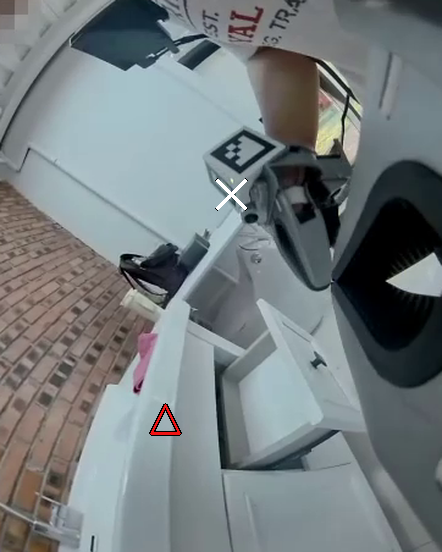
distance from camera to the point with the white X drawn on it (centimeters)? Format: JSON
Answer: {"answer_cm": 21.2}
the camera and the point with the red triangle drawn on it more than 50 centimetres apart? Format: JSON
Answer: {"answer": false}
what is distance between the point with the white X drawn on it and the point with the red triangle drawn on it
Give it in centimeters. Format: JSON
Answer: {"answer_cm": 31.8}
